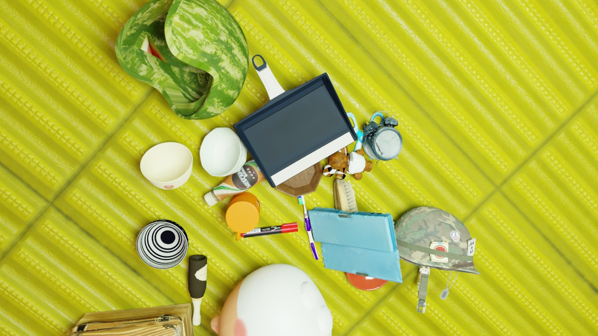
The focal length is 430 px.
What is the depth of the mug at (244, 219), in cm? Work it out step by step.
Edge pixels: (238, 194), (238, 240)
True size across the view ≈ 11.2 cm
Size in the image = 240 - 194 = 46 px
Distance = focal length * true size / size in the image = 430 * 11.2 / 46 = 104.7 cm
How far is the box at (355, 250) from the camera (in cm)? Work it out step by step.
Edge pixels: (313, 237), (396, 237)
True size across the view ≈ 19.8 cm
Size in the image = 396 - 313 = 83 px
Distance = focal length * true size / size in the image = 430 * 19.8 / 83 = 102.6 cm
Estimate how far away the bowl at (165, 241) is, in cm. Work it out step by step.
Edge pixels: (136, 244), (188, 244)
True size across the view ≈ 12.9 cm
Size in the image = 188 - 136 = 52 px
Distance = focal length * true size / size in the image = 430 * 12.9 / 52 = 106.7 cm
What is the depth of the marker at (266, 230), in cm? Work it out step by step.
Edge pixels: (241, 234), (297, 227)
True size across the view ≈ 14.5 cm
Size in the image = sqrt((297 - 241)^2 + (234 - 227)^2) = 56 px
Distance = focal length * true size / size in the image = 430 * 14.5 / 56 = 111.3 cm
